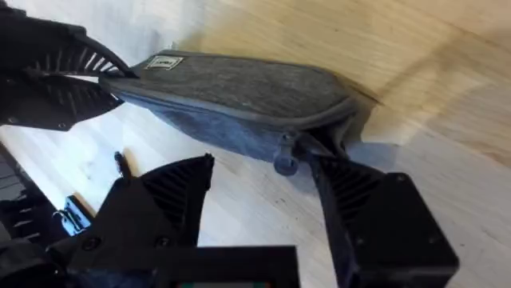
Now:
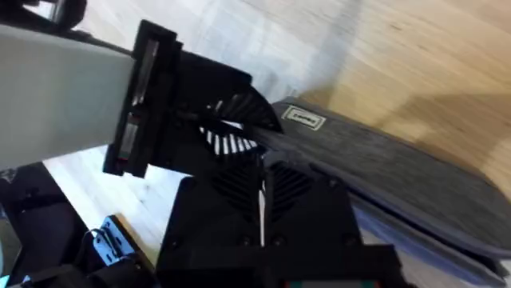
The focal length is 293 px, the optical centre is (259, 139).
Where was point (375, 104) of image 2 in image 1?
[235, 39]
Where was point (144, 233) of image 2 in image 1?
[96, 206]
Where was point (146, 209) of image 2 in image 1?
[93, 183]
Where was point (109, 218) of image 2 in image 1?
[69, 198]
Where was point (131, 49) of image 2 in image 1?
hidden
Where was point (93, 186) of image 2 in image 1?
[54, 173]
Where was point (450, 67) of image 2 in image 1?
out of view
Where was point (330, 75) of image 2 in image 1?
[197, 20]
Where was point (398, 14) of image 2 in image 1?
out of view
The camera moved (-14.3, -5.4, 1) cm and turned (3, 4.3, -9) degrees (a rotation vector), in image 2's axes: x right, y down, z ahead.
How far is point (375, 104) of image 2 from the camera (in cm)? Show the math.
In image 1: (235, 39)
Lens distortion: small
Without the rotation = (235, 39) rotated by (-3, -4.3, 9) degrees = (228, 51)
Shift in x = 228 - 375 = -147 px
Pixels from centre = 228 - 259 = -31 px
Depth = (focal length * move right - pixels from centre * move ahead) / shift = (293 * (-14.3) - (-31) * 1) / (-147) = (-4189.9 - (-31)) / (-147) = -4158.9 / (-147) = 28.3 cm
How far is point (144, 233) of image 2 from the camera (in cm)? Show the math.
In image 1: (96, 206)
Lens distortion: small
Without the rotation = (96, 206) rotated by (-3, -4.3, 9) degrees = (53, 196)
Shift in x = 53 - 144 = -91 px
Pixels from centre = 53 - 259 = -206 px
Depth = (focal length * move right - pixels from centre * move ahead) / shift = (293 * (-14.3) - (-206) * 1) / (-91) = (-4189.9 - (-206)) / (-91) = -3983.9 / (-91) = 43.8 cm
